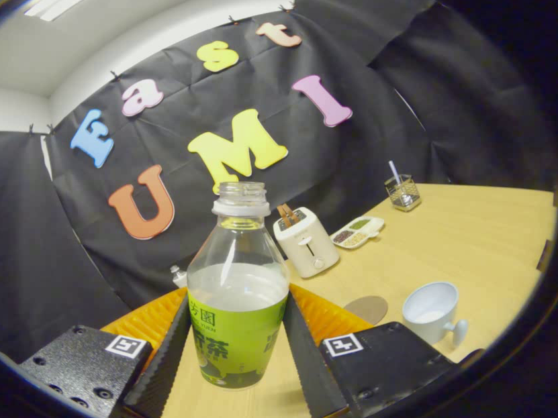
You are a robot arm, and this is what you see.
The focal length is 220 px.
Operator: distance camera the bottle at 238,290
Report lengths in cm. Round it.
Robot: ~10cm
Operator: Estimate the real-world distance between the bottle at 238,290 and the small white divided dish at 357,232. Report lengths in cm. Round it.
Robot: ~65cm
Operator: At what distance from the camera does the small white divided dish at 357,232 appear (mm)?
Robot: ~684mm
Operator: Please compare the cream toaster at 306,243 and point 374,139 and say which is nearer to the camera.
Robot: the cream toaster at 306,243
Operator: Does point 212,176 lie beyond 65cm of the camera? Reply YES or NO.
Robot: YES
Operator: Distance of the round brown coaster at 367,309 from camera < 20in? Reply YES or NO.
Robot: YES
